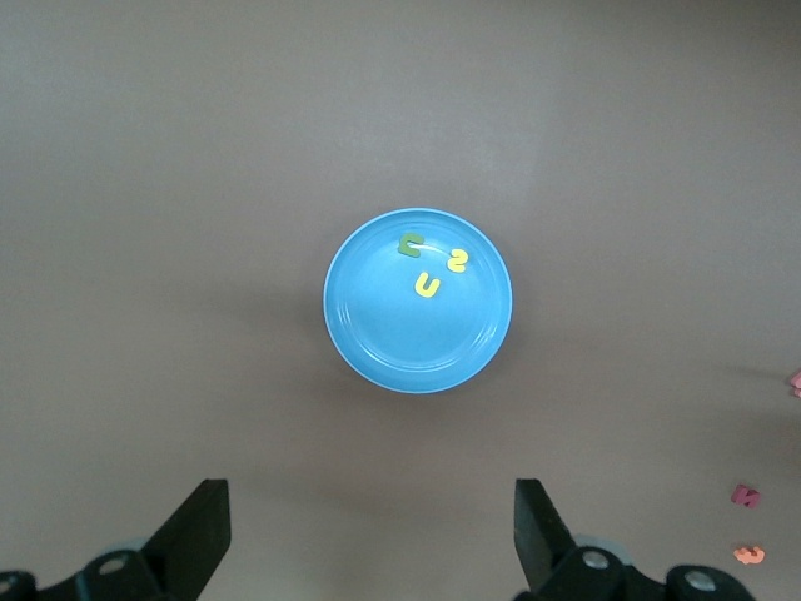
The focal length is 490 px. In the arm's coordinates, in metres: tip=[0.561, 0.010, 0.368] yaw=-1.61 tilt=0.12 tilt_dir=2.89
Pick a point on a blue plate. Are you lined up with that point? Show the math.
Blue plate: pixel (418, 287)
Going straight down, the gripper lands at: (403, 293)
Error right in the picture ~ 0.018 m
Error up in the picture ~ 0.007 m
Picture right, in the arm's axes = (cos(yaw), sin(yaw)) = (cos(-1.61), sin(-1.61)) = (-0.039, -0.999)
Picture up, in the arm's axes = (-sin(yaw), cos(yaw)) = (0.999, -0.039)
Move = error right * picture right + error up * picture up = 0.018 * (-0.039, -0.999) + 0.007 * (0.999, -0.039) = (0.006, -0.018) m
Target = tip + move = (0.561, 0.010) + (0.006, -0.018) = (0.567, -0.008) m
Distance to move = sqrt(0.006**2 + (-0.018)**2) = 0.019 m
Lined up (within 0.02 m)? 0.019 < 0.02, so yes
